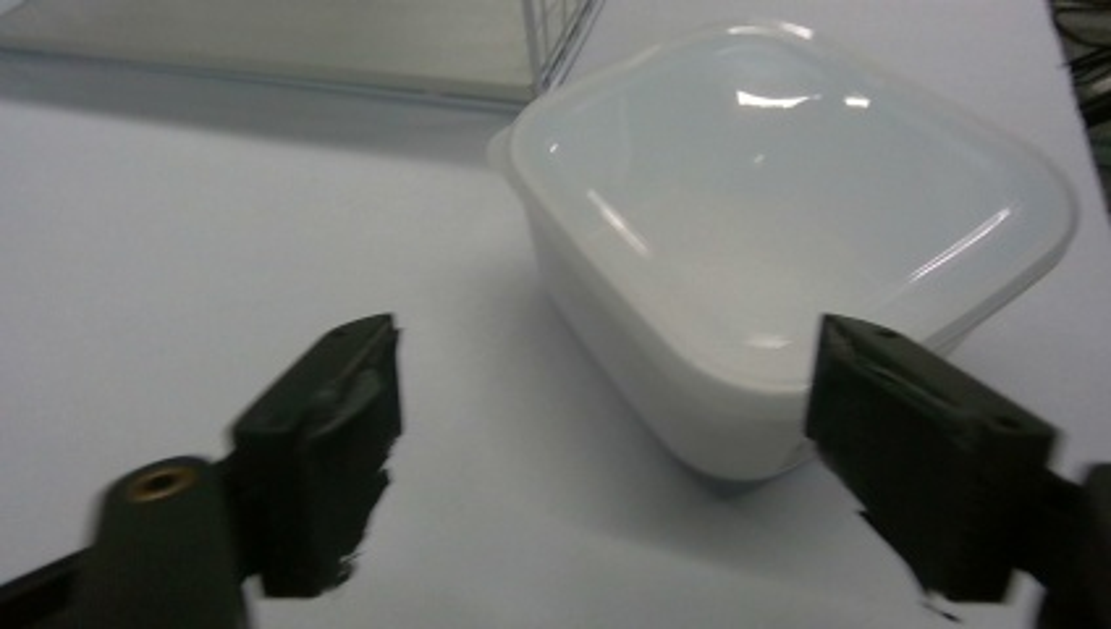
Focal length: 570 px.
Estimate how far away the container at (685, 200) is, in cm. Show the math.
Physical size ~ 12.2 cm
Opposite edges: (585, 344), (919, 91)
Apparent size = sqrt((919 - 585)**2 + (344 - 91)**2) = 419 px
Depth = focal length * physical size / apparent size = 570 * 12.2 / 419 = 16.6 cm
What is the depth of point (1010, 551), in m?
0.064
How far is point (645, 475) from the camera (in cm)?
17.2
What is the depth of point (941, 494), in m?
0.066
